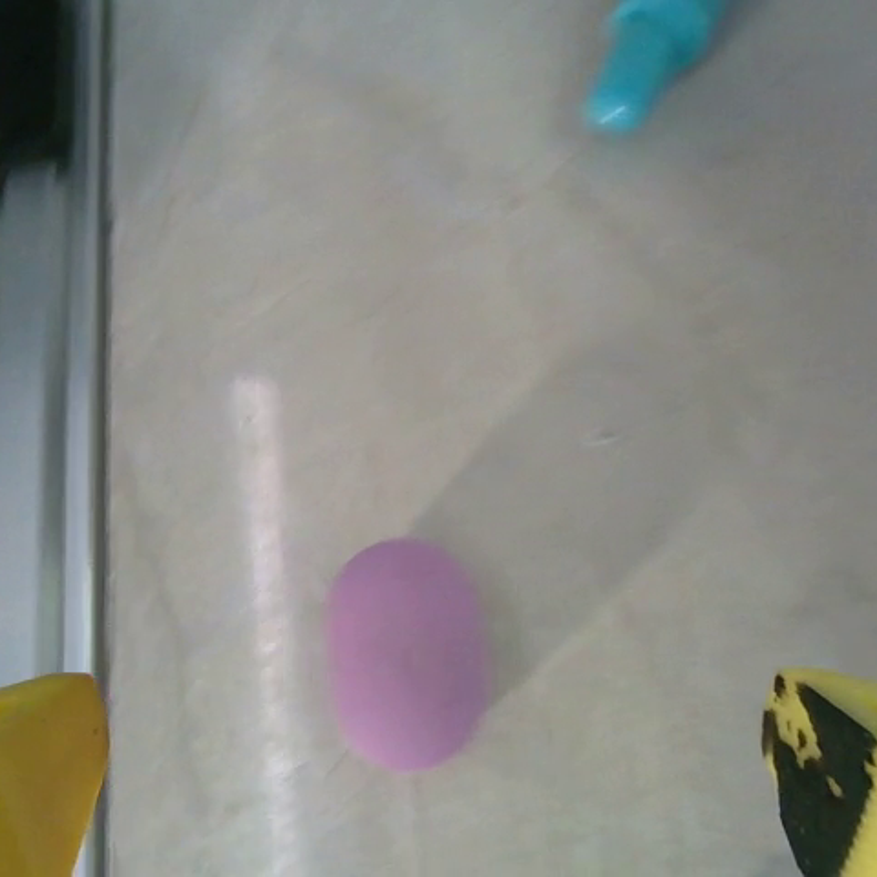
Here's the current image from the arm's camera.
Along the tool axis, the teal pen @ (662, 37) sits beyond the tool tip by 19 centimetres.
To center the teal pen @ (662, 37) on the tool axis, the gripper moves 7 centimetres right and 9 centimetres up.
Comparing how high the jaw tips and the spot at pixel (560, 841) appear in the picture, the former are higher.
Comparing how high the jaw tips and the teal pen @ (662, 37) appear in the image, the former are lower.
